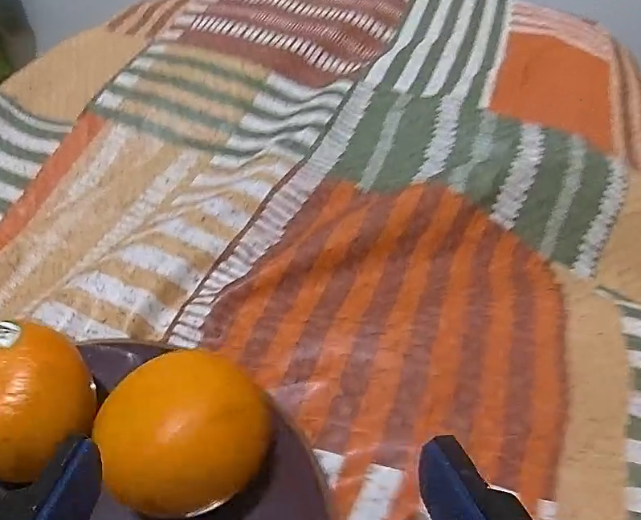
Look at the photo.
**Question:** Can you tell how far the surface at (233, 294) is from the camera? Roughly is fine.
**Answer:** about 24 cm

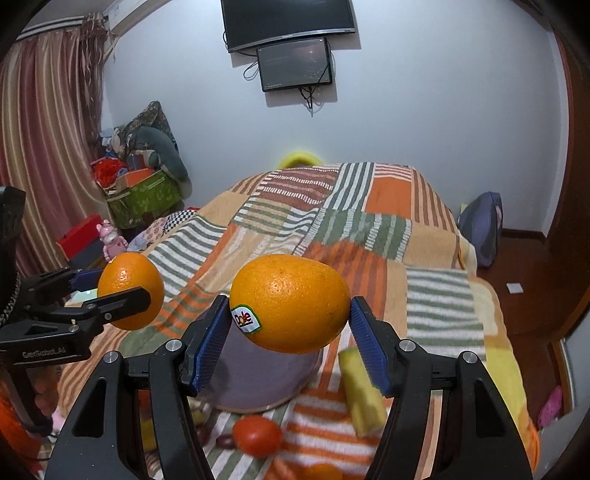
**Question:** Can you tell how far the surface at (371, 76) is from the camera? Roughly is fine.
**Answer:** about 92 cm

